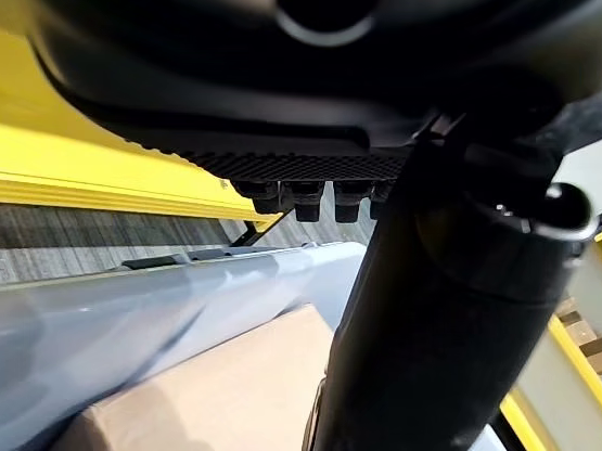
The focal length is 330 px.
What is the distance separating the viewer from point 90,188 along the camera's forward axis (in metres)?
0.484

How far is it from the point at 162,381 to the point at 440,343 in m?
0.209

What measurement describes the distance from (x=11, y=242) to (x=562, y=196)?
2.194 feet

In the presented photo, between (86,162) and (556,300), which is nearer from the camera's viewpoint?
(556,300)

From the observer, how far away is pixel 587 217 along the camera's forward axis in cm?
5.7

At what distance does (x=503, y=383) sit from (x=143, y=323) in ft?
0.510

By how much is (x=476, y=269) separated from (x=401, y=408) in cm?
4.0

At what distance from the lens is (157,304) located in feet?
0.539

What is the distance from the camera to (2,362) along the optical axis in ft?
0.385

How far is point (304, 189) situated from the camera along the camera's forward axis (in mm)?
124

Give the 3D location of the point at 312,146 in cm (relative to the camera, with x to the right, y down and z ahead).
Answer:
(0.2, -1.6, 6.7)

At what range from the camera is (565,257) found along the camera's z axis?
0.182 ft

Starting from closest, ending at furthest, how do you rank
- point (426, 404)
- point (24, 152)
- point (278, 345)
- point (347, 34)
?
1. point (347, 34)
2. point (426, 404)
3. point (278, 345)
4. point (24, 152)

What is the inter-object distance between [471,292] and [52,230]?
68.2cm

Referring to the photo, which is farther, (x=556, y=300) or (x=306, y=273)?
(x=306, y=273)

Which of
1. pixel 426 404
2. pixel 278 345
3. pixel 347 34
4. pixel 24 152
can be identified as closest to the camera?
pixel 347 34

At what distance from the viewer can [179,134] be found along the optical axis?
67 mm

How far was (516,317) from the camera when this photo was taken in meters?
0.059

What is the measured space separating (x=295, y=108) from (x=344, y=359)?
0.195 ft

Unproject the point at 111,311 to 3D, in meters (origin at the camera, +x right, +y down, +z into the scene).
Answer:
(-0.077, 0.036, 0.142)

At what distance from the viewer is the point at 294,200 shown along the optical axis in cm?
13.3

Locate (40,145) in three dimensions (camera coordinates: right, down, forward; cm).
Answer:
(-32.3, -9.8, 45.1)
